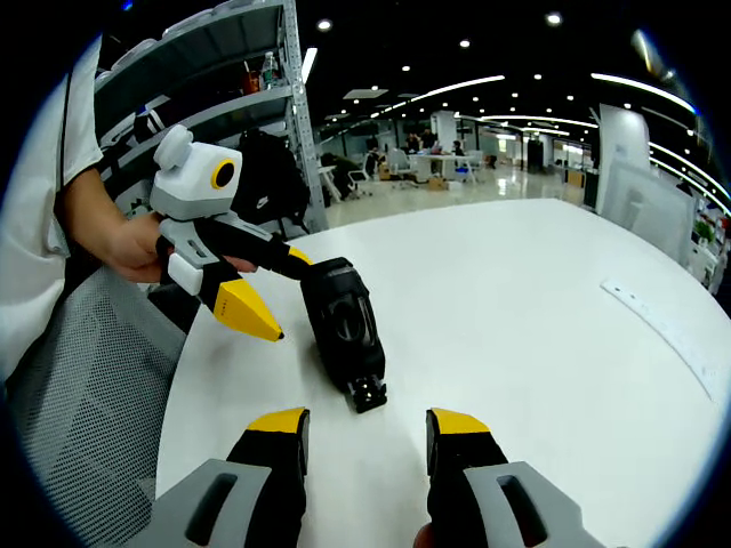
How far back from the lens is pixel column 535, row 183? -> I'd say 377.8 cm.
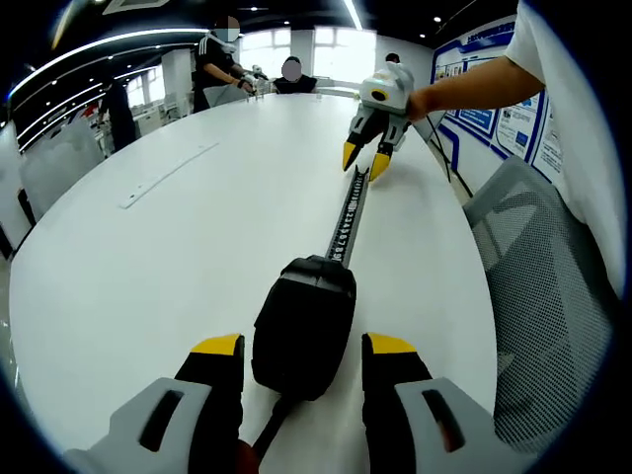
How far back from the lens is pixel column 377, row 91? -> I'd say 24.0 cm.
